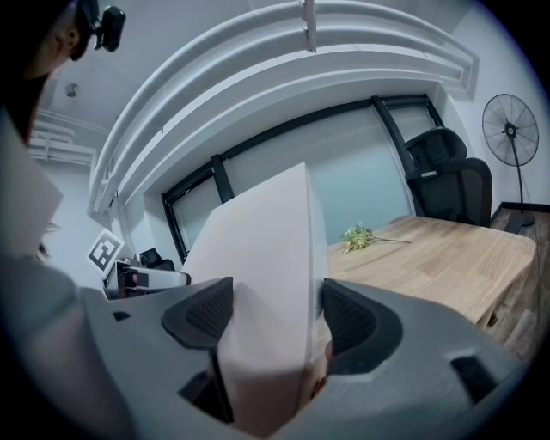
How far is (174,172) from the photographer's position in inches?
41.56

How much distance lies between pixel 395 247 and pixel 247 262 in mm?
625

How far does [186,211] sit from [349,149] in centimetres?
182.4

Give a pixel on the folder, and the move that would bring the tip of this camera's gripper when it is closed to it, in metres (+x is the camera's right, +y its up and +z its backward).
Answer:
[262,284], offset (-0.004, 0.002, 0.017)

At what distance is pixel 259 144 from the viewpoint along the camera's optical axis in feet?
3.697

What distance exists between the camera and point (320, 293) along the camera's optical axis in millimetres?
82

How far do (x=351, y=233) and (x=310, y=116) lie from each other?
103.9 centimetres

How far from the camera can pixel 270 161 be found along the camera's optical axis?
1126mm

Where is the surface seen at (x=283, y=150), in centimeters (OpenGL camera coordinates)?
(5.9, 59.2, -109.3)

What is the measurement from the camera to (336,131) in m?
0.976

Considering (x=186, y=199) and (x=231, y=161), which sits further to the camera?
(x=186, y=199)

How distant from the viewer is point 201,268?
13.0cm

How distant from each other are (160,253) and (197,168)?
1.013 m

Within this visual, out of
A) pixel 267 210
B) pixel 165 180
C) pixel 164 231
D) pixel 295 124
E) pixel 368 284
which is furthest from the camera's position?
pixel 164 231

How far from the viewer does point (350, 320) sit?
0.052 metres

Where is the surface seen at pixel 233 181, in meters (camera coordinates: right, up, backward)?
(-0.427, 0.342, -1.217)

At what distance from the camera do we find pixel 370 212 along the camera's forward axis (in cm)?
98.7
